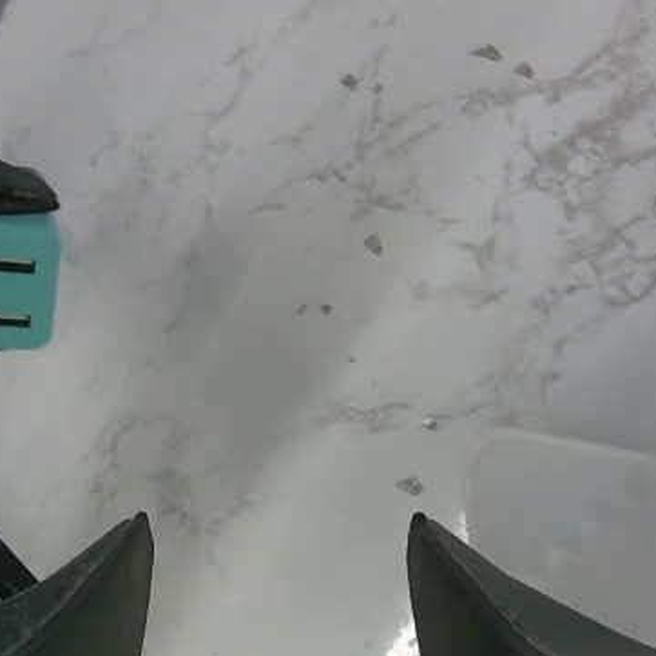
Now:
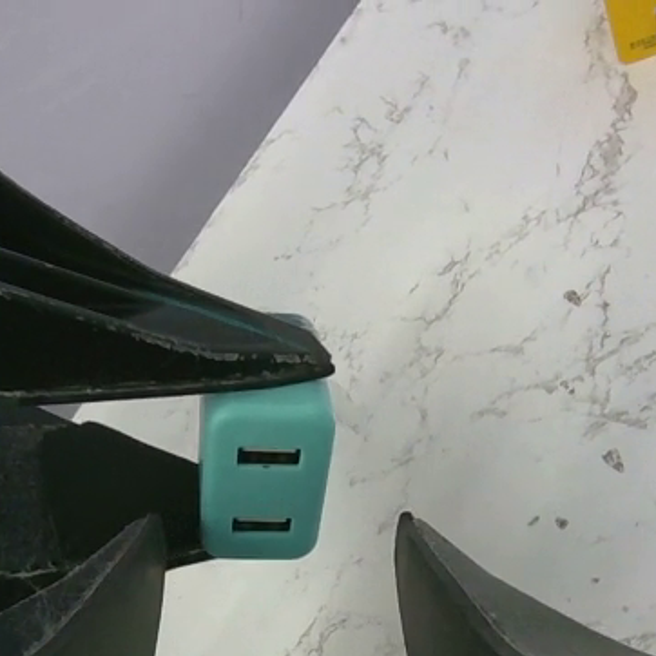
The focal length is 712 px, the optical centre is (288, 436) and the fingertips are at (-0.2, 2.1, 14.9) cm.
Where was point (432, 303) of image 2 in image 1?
[220, 96]
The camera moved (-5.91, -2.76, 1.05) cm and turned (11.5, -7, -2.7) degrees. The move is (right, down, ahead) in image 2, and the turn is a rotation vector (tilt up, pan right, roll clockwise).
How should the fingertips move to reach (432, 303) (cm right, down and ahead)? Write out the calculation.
Same point in image 1: (220, 96)
Lens distortion: small
Corrected for the turn = (220, 96) rotated by (-11.5, 7, 2.7) degrees = (321, 258)
Parallax in x = 321 - 432 = -111 px
Pixels from centre = 321 - 288 = 33 px
Depth = (focal length * move right - pixels from centre * move ahead) / parallax = (712 * (-5.91) - 33 * 1.05) / (-111) = (-4207.92 - 34.65) / (-111) = -4242.57 / (-111) = 38.2 cm
Right of the camera = (x - centre x) * depth / focal length = (432 - 288) * 38.2 / 712 = 7.7 cm
Down from the camera = (y - centre y) * depth / focal length = (303 - 436) * 38.2 / 712 = -7.1 cm
Offset = (right, down, depth) - fingertips = (7.7, -7.1, 38.2) - (-0.2, 2.1, 14.9) = (7.9, -9.2, 23.3) cm
Between the fingers? no
